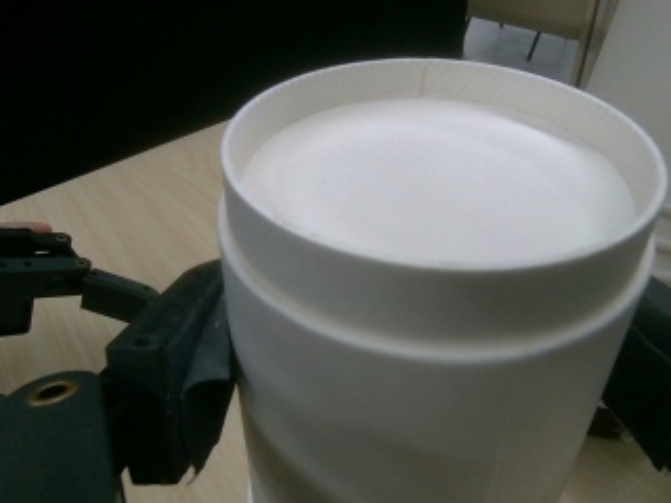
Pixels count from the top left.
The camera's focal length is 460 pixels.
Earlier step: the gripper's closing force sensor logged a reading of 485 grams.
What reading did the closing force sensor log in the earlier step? The force sensor logged a reading of 485 grams.
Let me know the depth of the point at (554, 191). Approx. 7.0 cm.
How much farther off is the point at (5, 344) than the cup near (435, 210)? Approx. 23.9 cm.
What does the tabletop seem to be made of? The tabletop seems to be made of light-coloured wood or a wood-effect laminate.
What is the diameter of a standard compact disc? A standard compact disc is 12 centimetres in diameter.
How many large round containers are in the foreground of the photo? There is one large round container in the foreground.
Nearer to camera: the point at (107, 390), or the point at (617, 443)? The point at (107, 390).
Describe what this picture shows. A white cylindrical container with a raised rim and a recessed top stands between dark gripper parts, over a pale wood-grain table.
